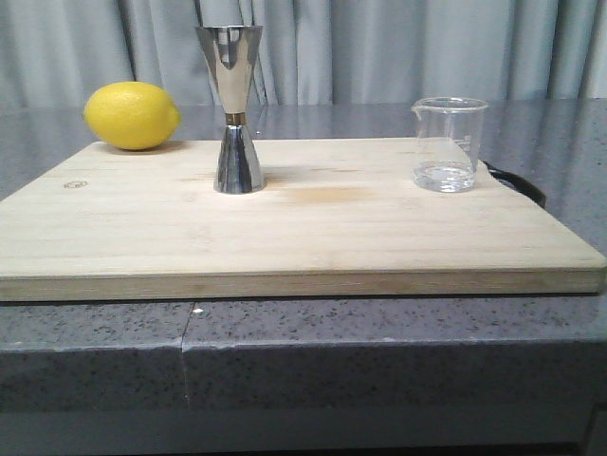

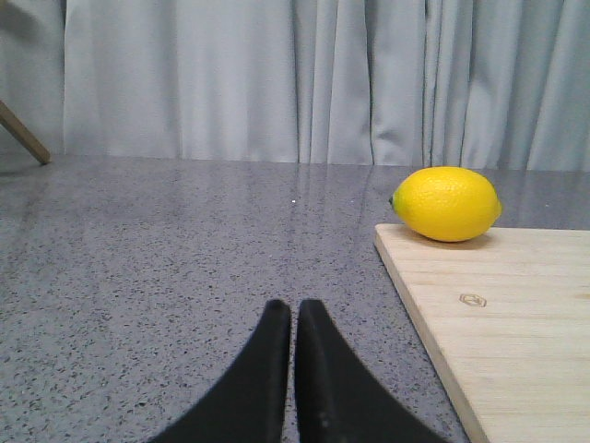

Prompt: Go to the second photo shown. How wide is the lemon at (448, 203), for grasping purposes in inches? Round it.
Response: Best guess: 4 in.

